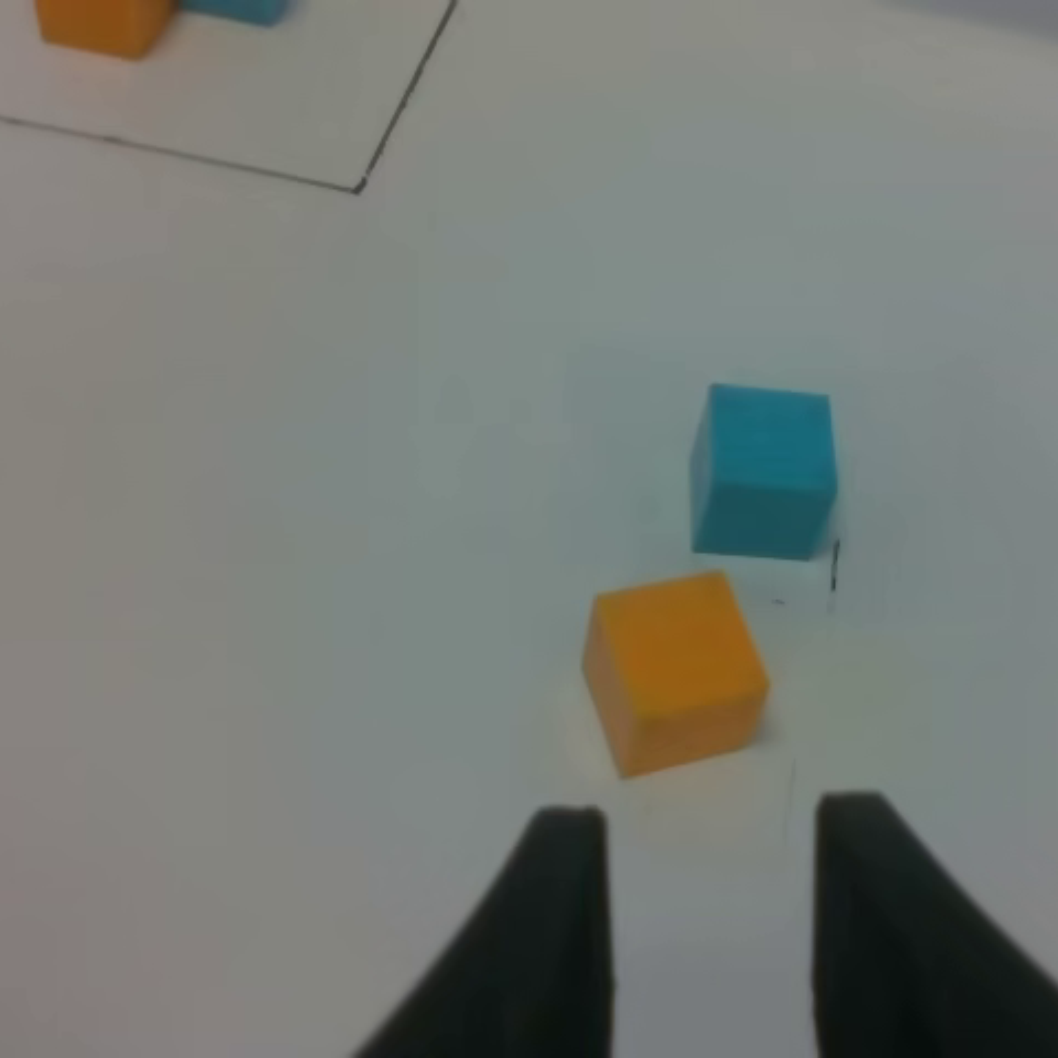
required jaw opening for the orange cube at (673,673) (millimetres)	50
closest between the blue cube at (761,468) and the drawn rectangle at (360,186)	blue cube
